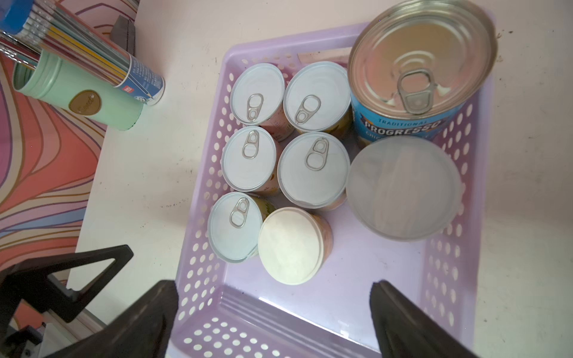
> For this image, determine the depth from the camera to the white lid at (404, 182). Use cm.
~15.4 cm
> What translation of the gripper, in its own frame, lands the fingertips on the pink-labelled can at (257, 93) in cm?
2.6 cm to the left, 6.4 cm up and 20.5 cm forward
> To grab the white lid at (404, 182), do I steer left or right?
right
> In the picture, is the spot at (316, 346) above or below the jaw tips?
below
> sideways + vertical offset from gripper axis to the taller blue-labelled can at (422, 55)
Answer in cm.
10.3 cm to the right and 9.8 cm up
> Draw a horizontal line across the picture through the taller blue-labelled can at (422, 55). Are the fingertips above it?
no
